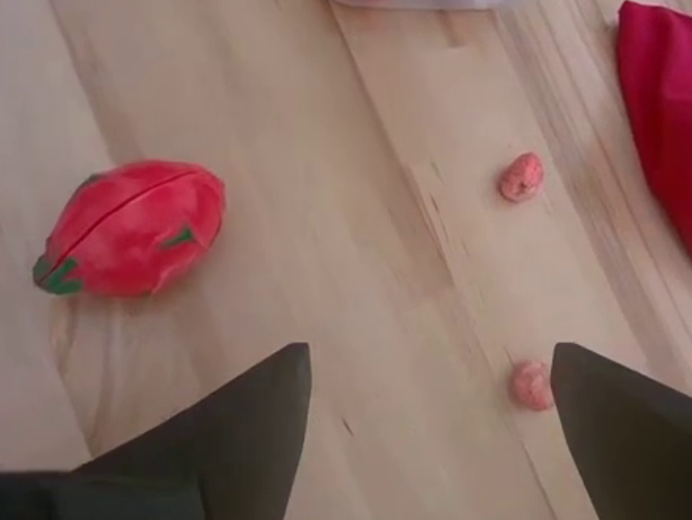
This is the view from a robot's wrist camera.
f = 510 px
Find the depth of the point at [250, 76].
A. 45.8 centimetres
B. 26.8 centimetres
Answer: B
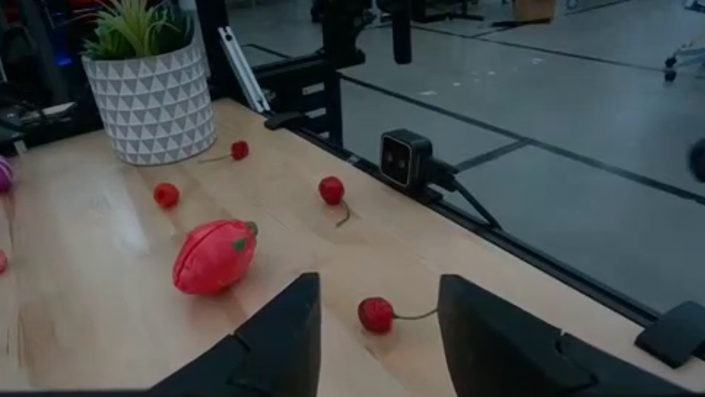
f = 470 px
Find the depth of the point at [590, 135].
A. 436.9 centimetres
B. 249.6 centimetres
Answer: B
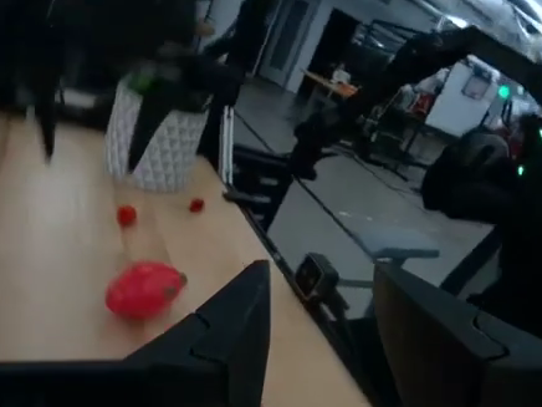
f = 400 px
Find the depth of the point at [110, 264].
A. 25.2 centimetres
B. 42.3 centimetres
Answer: B
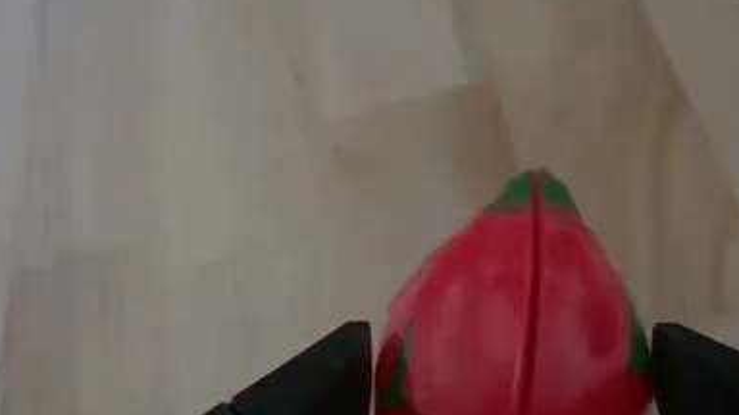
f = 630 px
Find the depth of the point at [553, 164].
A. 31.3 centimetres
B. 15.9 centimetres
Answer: B
